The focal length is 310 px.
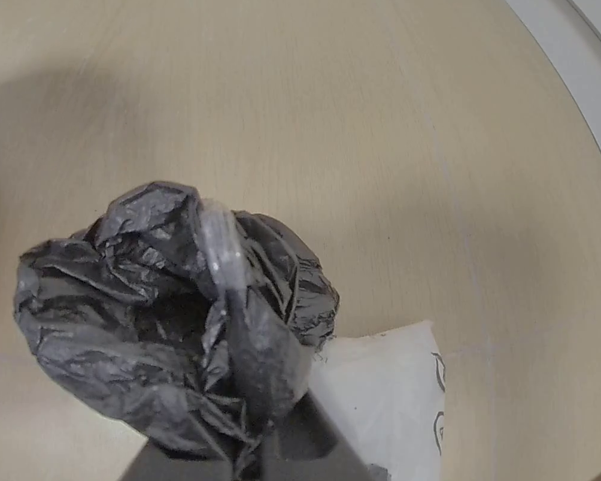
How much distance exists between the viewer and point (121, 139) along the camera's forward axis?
201 mm

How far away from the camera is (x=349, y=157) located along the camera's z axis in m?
0.228

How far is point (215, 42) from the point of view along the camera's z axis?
0.241 m

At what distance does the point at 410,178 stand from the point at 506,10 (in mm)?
392

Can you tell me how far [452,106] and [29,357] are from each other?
390 millimetres

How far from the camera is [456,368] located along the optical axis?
0.200m

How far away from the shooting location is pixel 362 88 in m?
0.251

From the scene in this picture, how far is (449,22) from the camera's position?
12.24 inches

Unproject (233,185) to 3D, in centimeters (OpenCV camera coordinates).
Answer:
(-4.5, -3.7, 20.6)

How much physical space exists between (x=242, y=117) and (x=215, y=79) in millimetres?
47

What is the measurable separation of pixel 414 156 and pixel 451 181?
36 millimetres

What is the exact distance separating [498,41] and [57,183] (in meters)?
0.508

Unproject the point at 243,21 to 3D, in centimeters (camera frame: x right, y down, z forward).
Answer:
(-5.0, -21.6, 25.6)

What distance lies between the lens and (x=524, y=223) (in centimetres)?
24.1

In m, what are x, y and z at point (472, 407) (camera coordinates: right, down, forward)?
(0.118, 0.115, 0.194)

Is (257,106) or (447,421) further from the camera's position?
(257,106)

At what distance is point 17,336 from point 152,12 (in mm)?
325

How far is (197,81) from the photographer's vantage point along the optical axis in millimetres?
226

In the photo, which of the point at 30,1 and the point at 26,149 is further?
the point at 30,1

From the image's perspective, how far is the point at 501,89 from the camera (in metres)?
0.287

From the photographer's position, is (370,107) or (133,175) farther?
(370,107)
